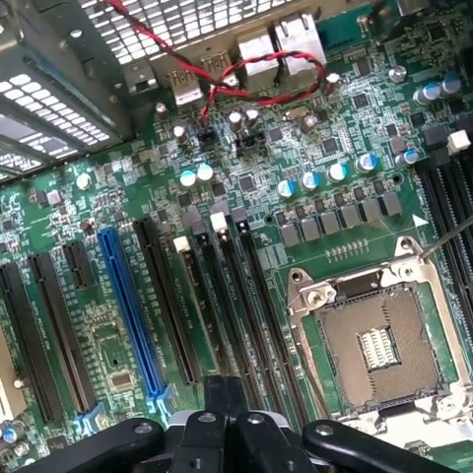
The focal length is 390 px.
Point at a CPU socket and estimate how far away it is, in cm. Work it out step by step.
Pixel: (379, 340)
Endpoints: (306, 376), (456, 333)
Apparent span = sqrt((456 - 306)**2 + (376 - 333)**2) = 156 px
True span ~ 7.8 cm
Distance from the camera = focal length * true span / apparent span = 390 * 7.8 / 156 = 19.5 cm
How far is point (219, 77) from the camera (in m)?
0.19
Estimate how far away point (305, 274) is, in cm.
20.1
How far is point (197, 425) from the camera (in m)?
0.10
